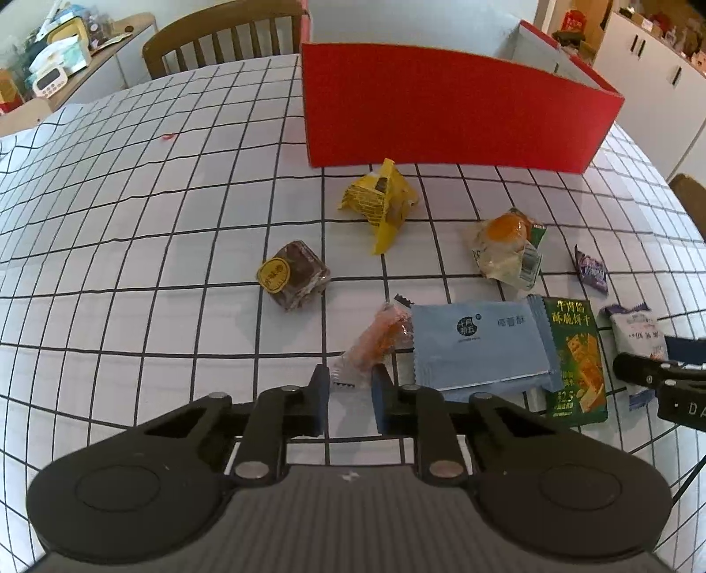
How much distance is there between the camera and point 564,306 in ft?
0.597

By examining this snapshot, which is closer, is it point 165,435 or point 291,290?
point 165,435

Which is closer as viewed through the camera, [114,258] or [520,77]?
[520,77]

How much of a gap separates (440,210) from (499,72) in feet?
0.375

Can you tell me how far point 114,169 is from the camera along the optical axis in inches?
10.39

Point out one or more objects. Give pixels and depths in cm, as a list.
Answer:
- brown cake [293,273]: 17.5 cm
- orange egg-yolk pastry [507,246]: 18.1 cm
- orange sausage snack [375,339]: 17.0 cm
- yellow triangular pack [381,203]: 19.1 cm
- red box [449,115]: 21.0 cm
- wooden chair [220,39]: 64.4 cm

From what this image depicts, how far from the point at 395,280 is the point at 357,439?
9.8 cm

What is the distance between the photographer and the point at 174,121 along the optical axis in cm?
30.0

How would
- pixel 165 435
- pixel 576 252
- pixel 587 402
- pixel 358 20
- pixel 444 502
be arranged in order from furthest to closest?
1. pixel 358 20
2. pixel 576 252
3. pixel 587 402
4. pixel 165 435
5. pixel 444 502

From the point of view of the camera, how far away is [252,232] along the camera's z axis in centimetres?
22.1

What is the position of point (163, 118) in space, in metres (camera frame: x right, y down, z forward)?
(-0.220, -0.208, 0.306)

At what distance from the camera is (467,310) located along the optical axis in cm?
17.6

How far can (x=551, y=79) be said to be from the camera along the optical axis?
0.168 metres

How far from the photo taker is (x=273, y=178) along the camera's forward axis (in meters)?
0.248

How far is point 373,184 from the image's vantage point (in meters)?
0.190

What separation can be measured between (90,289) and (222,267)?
0.117 m

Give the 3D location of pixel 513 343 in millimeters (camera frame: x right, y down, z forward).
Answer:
(90, 28, 164)

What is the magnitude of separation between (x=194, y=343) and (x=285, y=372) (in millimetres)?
60
